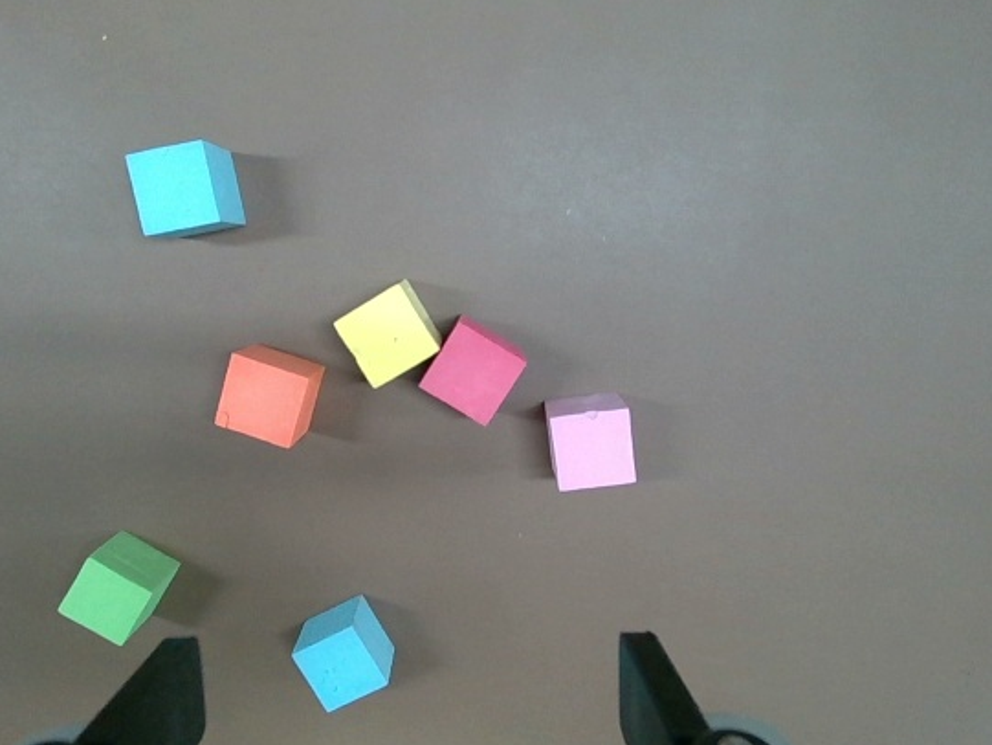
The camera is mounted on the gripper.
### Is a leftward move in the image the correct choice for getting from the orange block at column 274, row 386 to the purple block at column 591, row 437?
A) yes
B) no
B)

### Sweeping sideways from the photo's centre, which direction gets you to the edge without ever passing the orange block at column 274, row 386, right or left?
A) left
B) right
B)

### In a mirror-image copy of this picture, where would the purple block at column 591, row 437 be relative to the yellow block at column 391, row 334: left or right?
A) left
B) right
A)

